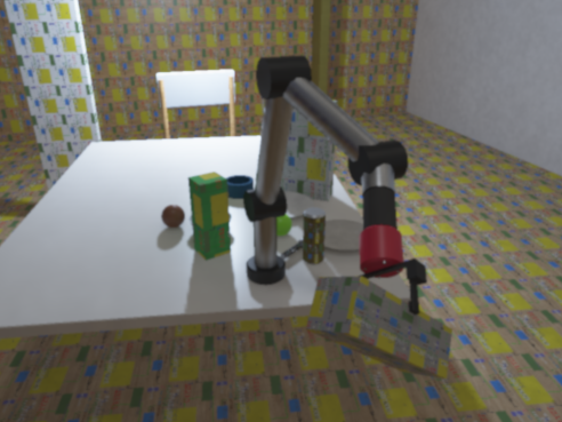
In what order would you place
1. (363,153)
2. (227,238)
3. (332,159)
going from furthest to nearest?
(332,159)
(227,238)
(363,153)

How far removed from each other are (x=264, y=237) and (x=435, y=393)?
957mm

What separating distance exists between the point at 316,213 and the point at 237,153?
915 mm

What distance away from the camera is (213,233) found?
44.22 inches

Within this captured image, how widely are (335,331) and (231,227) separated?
31.29 inches

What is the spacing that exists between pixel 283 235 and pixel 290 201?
0.236 meters

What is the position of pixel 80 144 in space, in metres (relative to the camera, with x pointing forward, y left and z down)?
(2.588, 1.149, -0.380)

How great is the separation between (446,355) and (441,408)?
98.8 cm

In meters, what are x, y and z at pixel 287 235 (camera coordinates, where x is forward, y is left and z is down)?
(1.264, -0.017, 0.066)

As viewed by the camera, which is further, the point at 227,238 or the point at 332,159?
the point at 332,159

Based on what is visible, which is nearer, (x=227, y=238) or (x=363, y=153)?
(x=363, y=153)

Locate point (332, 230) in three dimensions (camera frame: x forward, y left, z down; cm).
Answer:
(128.0, -14.5, 5.4)

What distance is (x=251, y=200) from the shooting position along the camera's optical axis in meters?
0.962

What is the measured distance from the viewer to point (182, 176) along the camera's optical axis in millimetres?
1673

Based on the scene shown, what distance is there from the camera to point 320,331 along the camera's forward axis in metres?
0.565

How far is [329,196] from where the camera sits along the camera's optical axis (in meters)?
1.478

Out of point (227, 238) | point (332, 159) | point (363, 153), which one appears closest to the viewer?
point (363, 153)

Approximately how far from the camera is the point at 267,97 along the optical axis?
0.786m

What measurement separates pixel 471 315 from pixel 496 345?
0.618 feet

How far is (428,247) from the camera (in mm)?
2446

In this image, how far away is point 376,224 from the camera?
2.280 ft

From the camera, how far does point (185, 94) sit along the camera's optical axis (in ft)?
8.200

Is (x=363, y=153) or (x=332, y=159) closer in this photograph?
(x=363, y=153)
